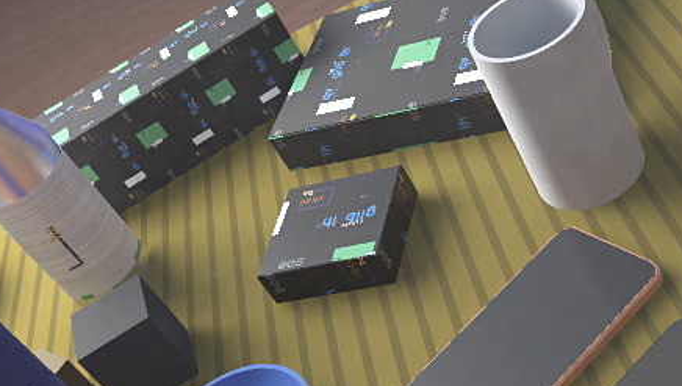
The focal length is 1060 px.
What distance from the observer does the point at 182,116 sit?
80.6 centimetres

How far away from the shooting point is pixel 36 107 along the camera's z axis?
9.254 ft

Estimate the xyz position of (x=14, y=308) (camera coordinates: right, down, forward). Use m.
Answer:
(-0.238, 0.085, 0.802)

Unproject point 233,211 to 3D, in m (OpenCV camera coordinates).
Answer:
(-0.075, 0.013, 0.759)

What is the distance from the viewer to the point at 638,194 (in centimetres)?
57.9

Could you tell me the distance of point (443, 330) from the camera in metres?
0.576

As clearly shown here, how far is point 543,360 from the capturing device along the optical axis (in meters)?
0.516

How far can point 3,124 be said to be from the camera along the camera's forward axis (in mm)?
676

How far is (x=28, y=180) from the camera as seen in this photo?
0.679 meters

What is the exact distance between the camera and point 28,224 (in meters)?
0.693

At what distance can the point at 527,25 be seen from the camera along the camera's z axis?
587 millimetres

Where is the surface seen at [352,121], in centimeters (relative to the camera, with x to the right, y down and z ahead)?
(0.8, -4.8, 71.2)
